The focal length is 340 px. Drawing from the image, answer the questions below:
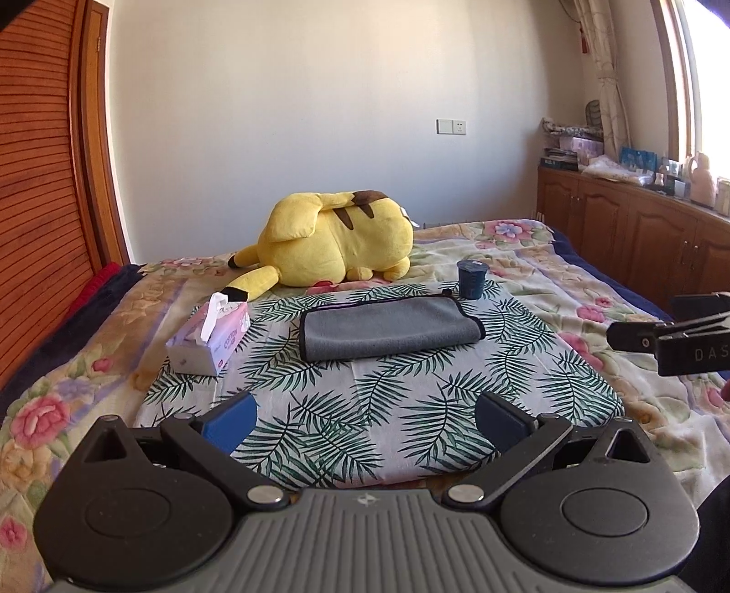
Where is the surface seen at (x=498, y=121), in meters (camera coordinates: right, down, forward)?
(0.730, -1.093, 1.579)

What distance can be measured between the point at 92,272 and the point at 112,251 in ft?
3.136

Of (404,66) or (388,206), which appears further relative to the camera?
(404,66)

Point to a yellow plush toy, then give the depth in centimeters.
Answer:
[329, 243], 76.7 centimeters

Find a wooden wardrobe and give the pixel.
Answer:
[40,192]

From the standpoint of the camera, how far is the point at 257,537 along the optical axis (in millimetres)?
47

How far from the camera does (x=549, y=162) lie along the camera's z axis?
1620 mm

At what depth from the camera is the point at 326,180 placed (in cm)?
164.8

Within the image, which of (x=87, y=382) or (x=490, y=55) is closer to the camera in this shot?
(x=87, y=382)

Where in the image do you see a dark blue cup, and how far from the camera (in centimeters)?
[471,279], 64.0 centimeters

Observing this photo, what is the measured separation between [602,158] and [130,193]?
2549 mm

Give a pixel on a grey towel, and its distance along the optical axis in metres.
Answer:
(388,328), 0.553 metres

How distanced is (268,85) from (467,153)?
3.656 ft

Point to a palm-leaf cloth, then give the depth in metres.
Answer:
(388, 410), 0.398 metres

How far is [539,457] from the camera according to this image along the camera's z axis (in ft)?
0.232

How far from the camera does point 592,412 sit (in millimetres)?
354

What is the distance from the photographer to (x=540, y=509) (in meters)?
0.052

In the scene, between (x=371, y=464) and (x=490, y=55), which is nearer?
(x=371, y=464)

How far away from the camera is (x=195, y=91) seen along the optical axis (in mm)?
1289

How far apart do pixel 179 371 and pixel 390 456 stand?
0.352m

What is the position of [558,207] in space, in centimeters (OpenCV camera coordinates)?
(106.6, -60.8, 163.1)

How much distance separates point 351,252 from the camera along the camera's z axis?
789 millimetres

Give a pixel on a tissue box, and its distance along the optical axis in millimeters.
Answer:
(214, 341), 455 millimeters
